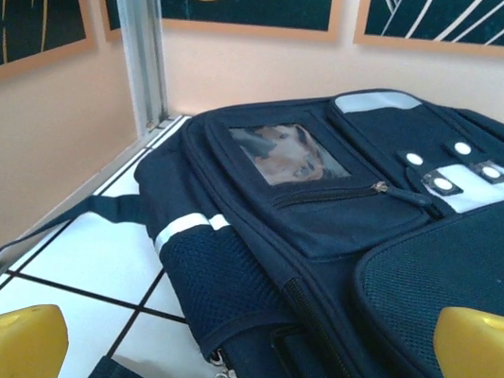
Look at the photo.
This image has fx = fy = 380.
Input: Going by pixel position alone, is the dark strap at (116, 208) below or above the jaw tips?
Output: above
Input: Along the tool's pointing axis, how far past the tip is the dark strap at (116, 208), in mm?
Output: approximately 217 millimeters
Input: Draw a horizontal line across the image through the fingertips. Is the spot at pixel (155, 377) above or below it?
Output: below
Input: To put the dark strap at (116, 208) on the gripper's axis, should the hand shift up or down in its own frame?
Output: down
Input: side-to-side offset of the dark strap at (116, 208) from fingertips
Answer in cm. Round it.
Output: left: 12 centimeters
